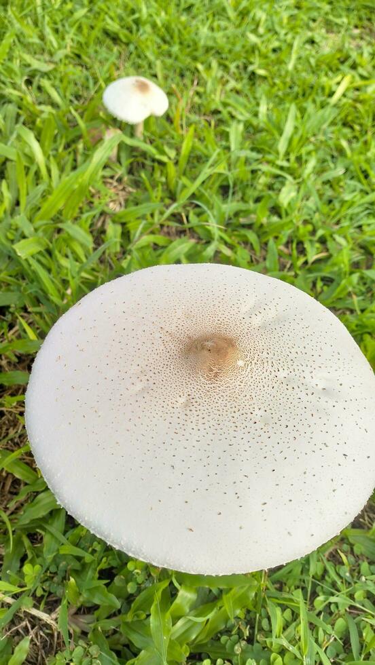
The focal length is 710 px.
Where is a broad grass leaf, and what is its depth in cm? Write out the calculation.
Pixel: (287, 131)
Edges: (280, 158), (294, 104)
Size in pixels = √((294 − 280)² + (158 − 104)²) = 56 px
True size ≈ 5.7 cm
Depth = focal length × true size / size in pixels = 710 × 5.7 / 56 = 72.3 cm
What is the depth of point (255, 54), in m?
0.811
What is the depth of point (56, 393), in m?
0.423
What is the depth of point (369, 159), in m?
0.735
